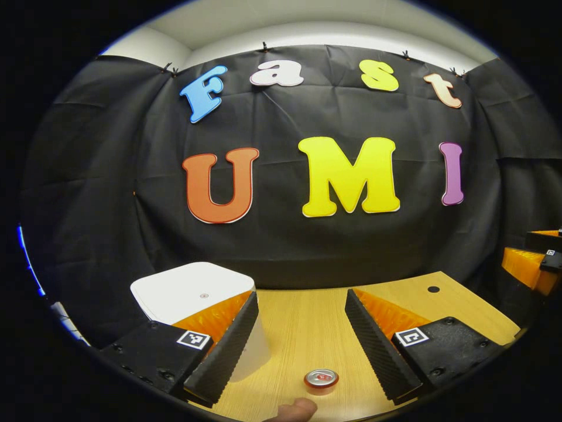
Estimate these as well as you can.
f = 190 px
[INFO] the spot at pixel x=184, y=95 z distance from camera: 26.0in
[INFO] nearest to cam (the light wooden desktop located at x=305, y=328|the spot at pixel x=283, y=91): the light wooden desktop located at x=305, y=328
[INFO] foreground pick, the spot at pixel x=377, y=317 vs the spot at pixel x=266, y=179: the spot at pixel x=377, y=317
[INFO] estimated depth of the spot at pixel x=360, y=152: 22.3in
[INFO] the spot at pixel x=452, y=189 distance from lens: 19.0in
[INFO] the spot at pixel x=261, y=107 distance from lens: 24.3in
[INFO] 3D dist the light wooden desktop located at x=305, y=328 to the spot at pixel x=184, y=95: 46.5in
